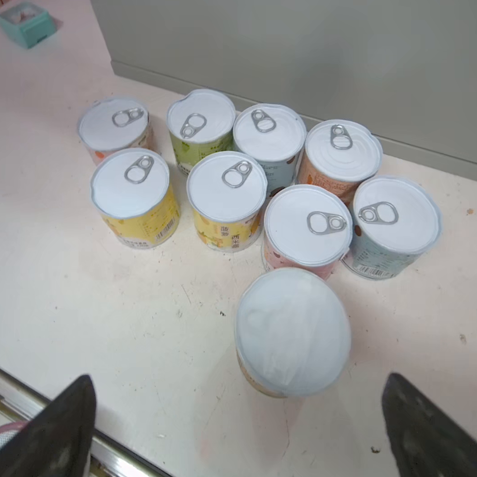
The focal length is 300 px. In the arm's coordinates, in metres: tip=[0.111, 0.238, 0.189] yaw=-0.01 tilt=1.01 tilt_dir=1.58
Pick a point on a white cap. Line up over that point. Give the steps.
White cap: at (292, 332)
Where the gripper would land: (239, 405)
Error right in the picture ~ 0.037 m
Error up in the picture ~ 0.035 m
Picture right, in the arm's axes = (cos(yaw), sin(yaw)) = (cos(-0.01), sin(-0.01)) = (1.000, -0.010)
Picture up, in the arm's axes = (-sin(yaw), cos(yaw)) = (0.010, 1.000)
Move = error right * picture right + error up * picture up = 0.037 * (1.000, -0.010) + 0.035 * (0.010, 1.000) = (0.037, 0.035) m
Target = tip + move = (0.111, 0.238) + (0.037, 0.035) = (0.148, 0.273) m
Distance to move = sqrt(0.037**2 + 0.035**2) = 0.051 m
Lined up to begin with (within 0.02 m)? 0.051 >= 0.02, so no
